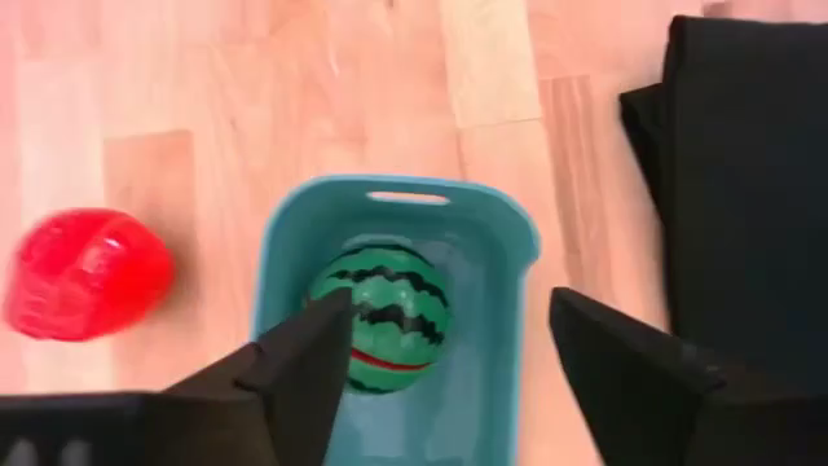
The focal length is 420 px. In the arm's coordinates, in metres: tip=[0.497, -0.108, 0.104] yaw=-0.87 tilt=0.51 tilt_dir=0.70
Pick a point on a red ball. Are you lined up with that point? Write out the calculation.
Red ball: pixel (86, 271)
Going straight down, the gripper lands at: (443, 308)
Error right in the image: about -0.141 m
Error up in the image: about 0.014 m
Image right, in the arm's axes = (cos(yaw), sin(yaw)) = (cos(-0.87), sin(-0.87)) = (0.645, -0.764)
Image up, in the arm's axes = (-sin(yaw), cos(yaw)) = (0.764, 0.645)
Move = error right * image right + error up * image up = -0.141 * (0.645, -0.764) + 0.014 * (0.764, 0.645) = (-0.080, 0.117) m
Target = tip + move = (0.497, -0.108) + (-0.080, 0.117) = (0.417, 0.009) m
Length of the move = sqrt((-0.080)^2 + 0.117^2) = 0.142 m
Lined up (within 0.02 m)? 0.142 >= 0.02, so no
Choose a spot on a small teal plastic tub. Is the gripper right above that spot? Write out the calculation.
Small teal plastic tub: pixel (498, 227)
Going straight down, the gripper lands at: (443, 308)
Error right in the image: about 0.024 m
Error up in the image: about 0.033 m
Image right, in the arm's axes = (cos(yaw), sin(yaw)) = (cos(-0.87), sin(-0.87)) = (0.645, -0.764)
Image up, in the arm's axes = (-sin(yaw), cos(yaw)) = (0.764, 0.645)
Move = error right * image right + error up * image up = 0.024 * (0.645, -0.764) + 0.033 * (0.764, 0.645) = (0.041, 0.003) m
Target = tip + move = (0.497, -0.108) + (0.041, 0.003) = (0.538, -0.105) m
Length of the move = sqrt(0.041^2 + 0.003^2) = 0.041 m
Lined up (within 0.02 m)? 0.041 >= 0.02, so no
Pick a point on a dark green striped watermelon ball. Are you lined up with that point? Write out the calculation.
Dark green striped watermelon ball: pixel (377, 317)
Going straight down, the gripper lands at: (443, 308)
Error right in the image: about -0.025 m
Error up in the image: about -0.004 m
Image right, in the arm's axes = (cos(yaw), sin(yaw)) = (cos(-0.87), sin(-0.87)) = (0.645, -0.764)
Image up, in the arm's axes = (-sin(yaw), cos(yaw)) = (0.764, 0.645)
Move = error right * image right + error up * image up = -0.025 * (0.645, -0.764) + (-0.004) * (0.764, 0.645) = (-0.019, 0.017) m
Target = tip + move = (0.497, -0.108) + (-0.019, 0.017) = (0.478, -0.091) m
Length of the move = sqrt((-0.019)^2 + 0.017^2) = 0.025 m
Lined up (within 0.02 m)? 0.025 >= 0.02, so no
